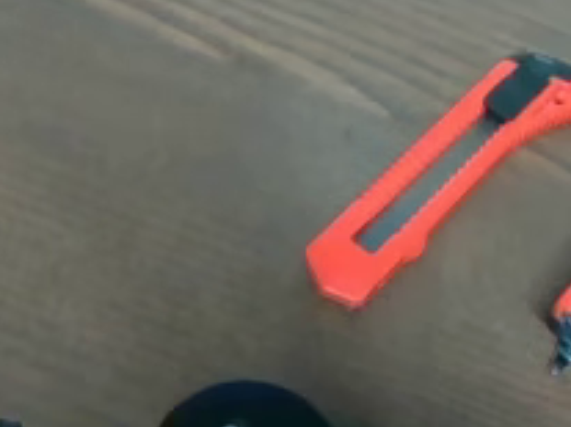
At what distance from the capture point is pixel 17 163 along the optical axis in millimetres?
283

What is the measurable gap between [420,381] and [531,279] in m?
0.055

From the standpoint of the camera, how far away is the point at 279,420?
0.223m

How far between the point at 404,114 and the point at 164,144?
8.5cm

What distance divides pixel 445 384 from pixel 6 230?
0.130 meters

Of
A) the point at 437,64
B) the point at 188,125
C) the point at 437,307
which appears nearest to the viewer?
the point at 437,307

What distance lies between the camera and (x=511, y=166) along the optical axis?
31.0 cm

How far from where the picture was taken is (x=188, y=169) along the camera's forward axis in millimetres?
290

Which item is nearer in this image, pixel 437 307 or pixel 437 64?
pixel 437 307

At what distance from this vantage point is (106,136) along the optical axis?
29.4 cm

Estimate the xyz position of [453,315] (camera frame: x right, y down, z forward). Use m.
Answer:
(0.052, 0.031, 0.269)

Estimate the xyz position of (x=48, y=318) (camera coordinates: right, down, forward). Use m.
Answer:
(-0.061, 0.027, 0.253)

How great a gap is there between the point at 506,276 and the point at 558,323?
22mm

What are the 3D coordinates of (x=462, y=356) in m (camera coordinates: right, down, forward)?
(0.052, 0.042, 0.260)

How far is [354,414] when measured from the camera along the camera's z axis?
0.246m

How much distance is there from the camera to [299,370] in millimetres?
251

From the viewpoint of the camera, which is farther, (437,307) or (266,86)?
(266,86)

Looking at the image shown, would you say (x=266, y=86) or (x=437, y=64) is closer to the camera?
(x=266, y=86)

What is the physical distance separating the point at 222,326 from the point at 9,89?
108 mm

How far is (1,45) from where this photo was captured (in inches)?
12.28

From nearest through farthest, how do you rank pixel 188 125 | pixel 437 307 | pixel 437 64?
pixel 437 307, pixel 188 125, pixel 437 64

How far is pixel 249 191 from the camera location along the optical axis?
287 millimetres
